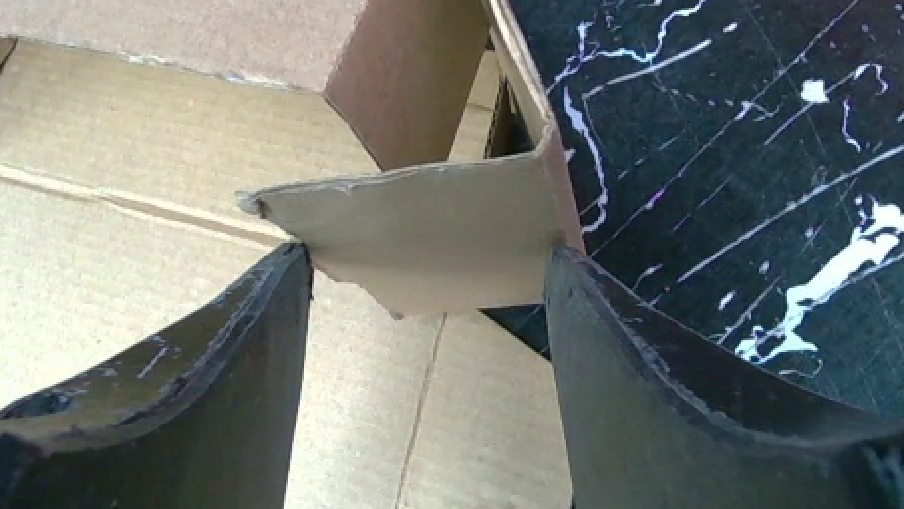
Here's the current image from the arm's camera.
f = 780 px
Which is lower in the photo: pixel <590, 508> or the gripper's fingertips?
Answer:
Pixel <590, 508> is lower in the photo.
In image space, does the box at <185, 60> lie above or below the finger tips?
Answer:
In the image, the box at <185, 60> is above the finger tips.
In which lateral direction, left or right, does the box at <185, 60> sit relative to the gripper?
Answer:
Should be left.
